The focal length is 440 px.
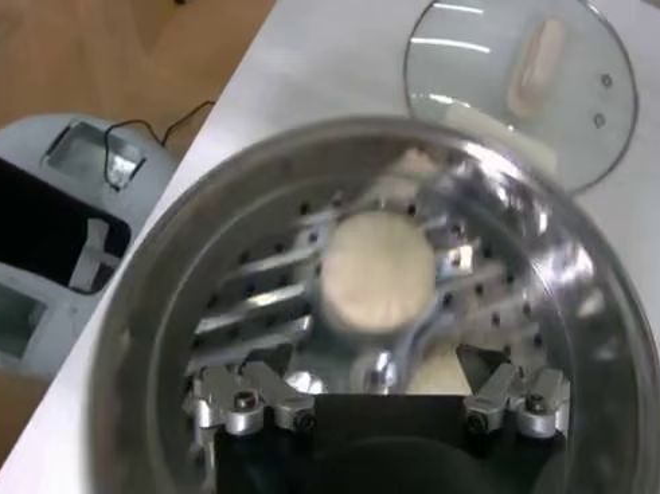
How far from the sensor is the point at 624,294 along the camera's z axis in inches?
9.20

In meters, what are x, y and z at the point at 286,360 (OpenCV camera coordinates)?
(-0.027, 0.073, 0.283)

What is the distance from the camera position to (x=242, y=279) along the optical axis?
300 millimetres

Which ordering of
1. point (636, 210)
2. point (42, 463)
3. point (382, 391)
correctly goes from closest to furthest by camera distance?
point (382, 391)
point (42, 463)
point (636, 210)

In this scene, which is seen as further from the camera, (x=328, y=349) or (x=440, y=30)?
(x=440, y=30)

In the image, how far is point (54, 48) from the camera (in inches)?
53.03

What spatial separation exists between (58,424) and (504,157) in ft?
1.465

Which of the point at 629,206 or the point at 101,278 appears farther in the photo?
the point at 101,278

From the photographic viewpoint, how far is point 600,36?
52.4 cm

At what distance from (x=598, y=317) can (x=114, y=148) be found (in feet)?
3.506

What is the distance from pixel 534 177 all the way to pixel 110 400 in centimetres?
26.1

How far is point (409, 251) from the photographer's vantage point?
26.2 cm

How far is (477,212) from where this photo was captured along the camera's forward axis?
0.299 m

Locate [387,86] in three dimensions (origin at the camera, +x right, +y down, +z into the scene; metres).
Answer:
(0.066, -0.182, 0.496)

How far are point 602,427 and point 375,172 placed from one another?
8.08 inches

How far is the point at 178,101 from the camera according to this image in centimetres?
130.7

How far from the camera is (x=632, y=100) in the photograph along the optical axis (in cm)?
50.7

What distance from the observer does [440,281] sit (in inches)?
11.76

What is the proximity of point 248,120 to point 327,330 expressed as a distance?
0.283 meters

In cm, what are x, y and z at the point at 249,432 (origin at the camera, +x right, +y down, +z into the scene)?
(-2.6, 6.1, 14.5)

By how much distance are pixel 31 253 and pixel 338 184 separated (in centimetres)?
78.3

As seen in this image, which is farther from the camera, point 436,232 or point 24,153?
point 24,153

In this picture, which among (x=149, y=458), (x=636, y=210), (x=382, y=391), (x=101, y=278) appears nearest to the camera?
(x=149, y=458)
